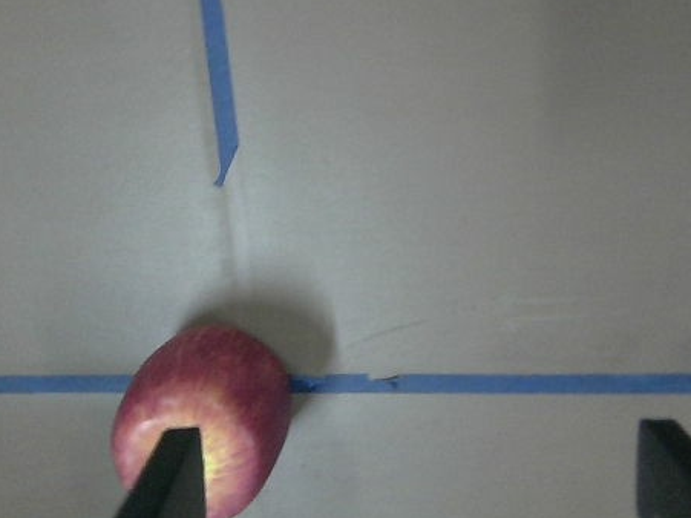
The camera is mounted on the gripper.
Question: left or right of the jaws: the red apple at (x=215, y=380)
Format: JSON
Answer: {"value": "left"}

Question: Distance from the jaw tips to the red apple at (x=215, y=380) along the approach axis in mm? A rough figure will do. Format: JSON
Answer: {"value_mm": 131}

